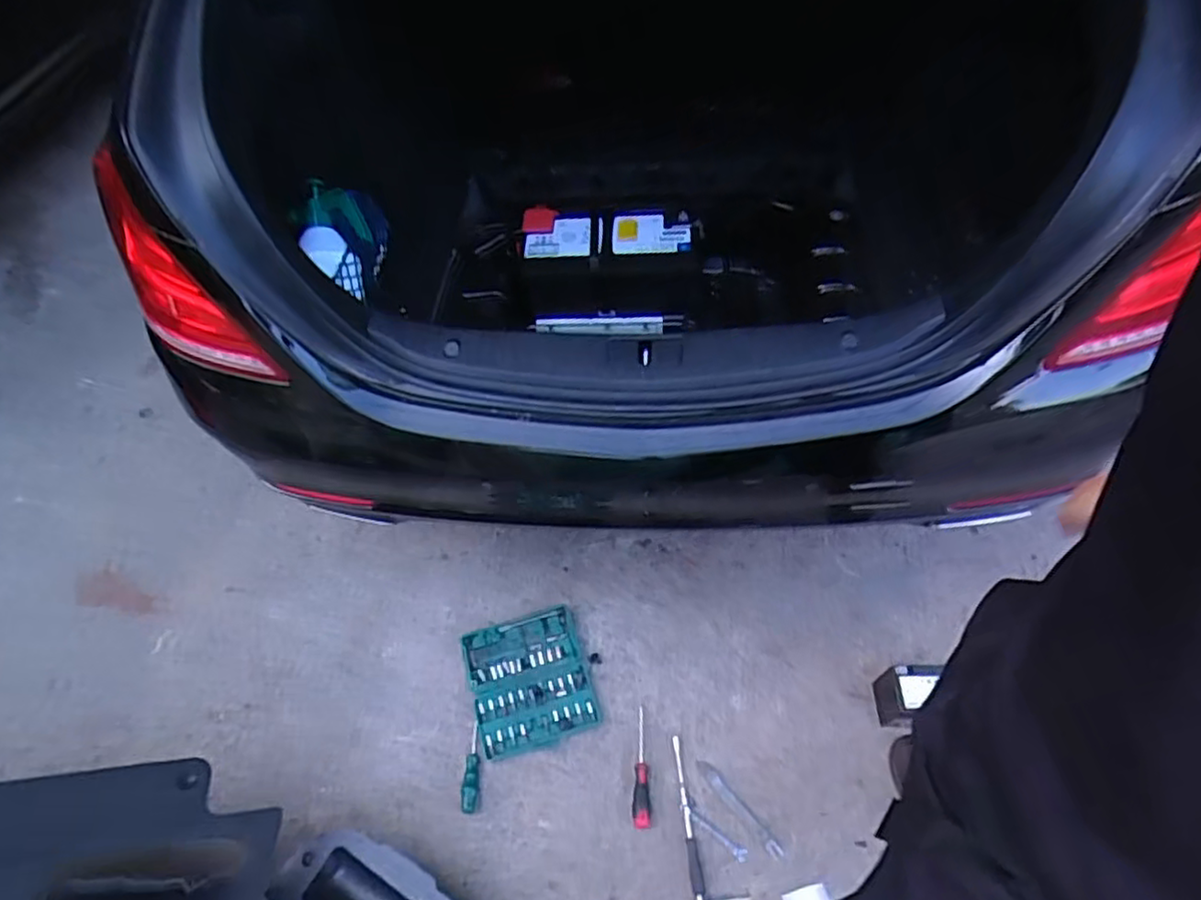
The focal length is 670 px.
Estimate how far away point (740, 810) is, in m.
1.22
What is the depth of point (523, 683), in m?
1.32
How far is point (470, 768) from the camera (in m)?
1.25
